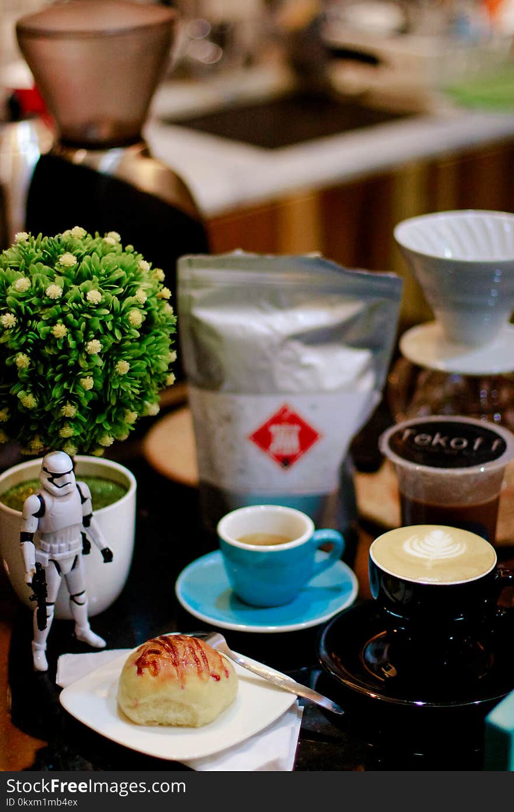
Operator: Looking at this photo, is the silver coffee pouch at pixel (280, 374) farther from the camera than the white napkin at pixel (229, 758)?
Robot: yes
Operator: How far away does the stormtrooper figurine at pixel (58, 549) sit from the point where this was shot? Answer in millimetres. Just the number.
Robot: 983
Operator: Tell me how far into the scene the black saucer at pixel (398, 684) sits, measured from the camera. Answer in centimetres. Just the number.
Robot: 96.0
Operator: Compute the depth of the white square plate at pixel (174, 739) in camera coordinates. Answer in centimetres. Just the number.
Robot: 91.2
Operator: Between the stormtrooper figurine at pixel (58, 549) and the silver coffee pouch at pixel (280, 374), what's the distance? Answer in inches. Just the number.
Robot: 9.8
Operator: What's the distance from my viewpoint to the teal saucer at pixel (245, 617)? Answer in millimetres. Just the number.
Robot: 1048
